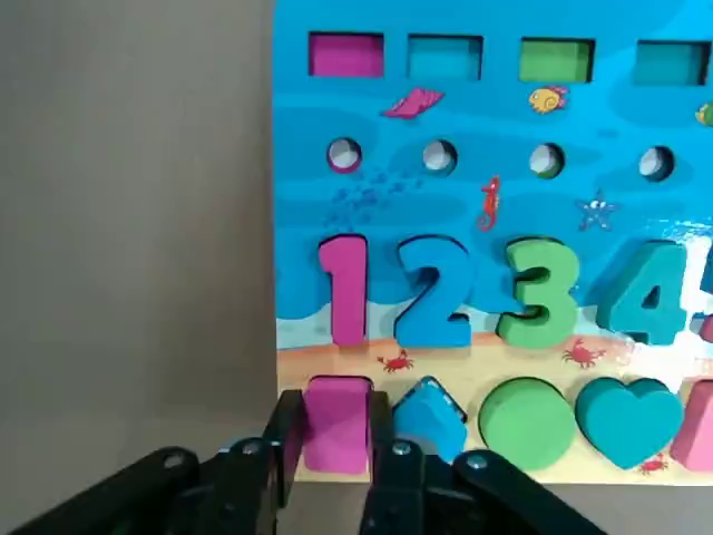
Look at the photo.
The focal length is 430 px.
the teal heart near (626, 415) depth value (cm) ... 15.6
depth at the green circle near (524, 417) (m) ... 0.157
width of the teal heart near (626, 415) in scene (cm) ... 3.6
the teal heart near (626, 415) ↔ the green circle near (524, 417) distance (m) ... 0.037
